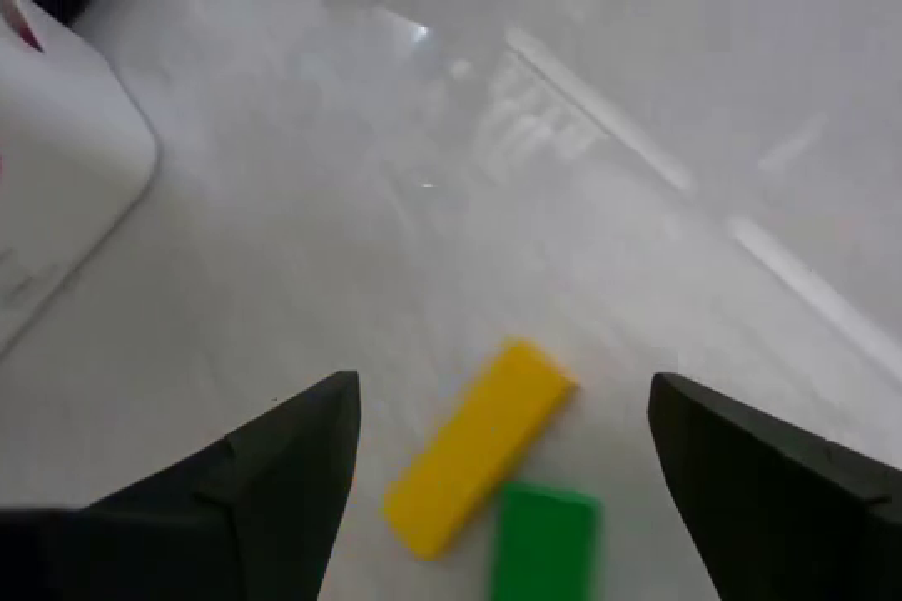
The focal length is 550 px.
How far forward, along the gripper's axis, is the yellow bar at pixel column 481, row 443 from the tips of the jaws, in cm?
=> about 5.4 centimeters
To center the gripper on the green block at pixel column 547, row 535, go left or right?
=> right
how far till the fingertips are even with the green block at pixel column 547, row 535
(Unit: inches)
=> about 1.3 inches
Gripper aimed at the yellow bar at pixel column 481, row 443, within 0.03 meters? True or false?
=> false
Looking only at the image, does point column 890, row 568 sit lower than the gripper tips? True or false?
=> true
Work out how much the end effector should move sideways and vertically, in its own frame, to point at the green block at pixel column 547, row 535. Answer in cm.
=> 1.5 centimeters right; 6.9 centimeters down
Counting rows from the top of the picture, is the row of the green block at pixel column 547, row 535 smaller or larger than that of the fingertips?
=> larger
